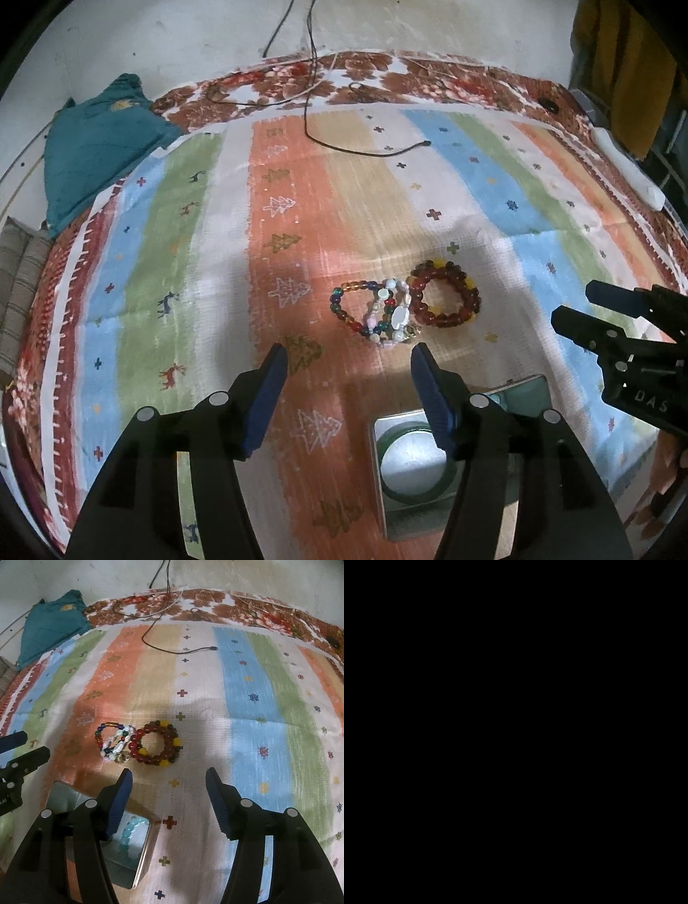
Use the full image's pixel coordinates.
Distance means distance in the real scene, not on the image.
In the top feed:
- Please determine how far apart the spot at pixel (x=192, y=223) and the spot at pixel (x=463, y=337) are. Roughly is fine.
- 0.36 m
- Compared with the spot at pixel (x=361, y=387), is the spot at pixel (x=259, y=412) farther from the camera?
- No
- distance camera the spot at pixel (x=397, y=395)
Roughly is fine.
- 0.21 m
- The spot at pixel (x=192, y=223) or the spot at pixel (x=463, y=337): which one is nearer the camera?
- The spot at pixel (x=463, y=337)
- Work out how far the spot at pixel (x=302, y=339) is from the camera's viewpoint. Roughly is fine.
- 0.24 m
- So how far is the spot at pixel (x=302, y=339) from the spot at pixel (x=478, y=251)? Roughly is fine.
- 0.22 m
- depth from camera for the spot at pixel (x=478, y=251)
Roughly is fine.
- 0.29 m
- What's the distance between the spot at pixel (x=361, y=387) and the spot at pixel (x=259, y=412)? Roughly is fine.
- 0.15 m
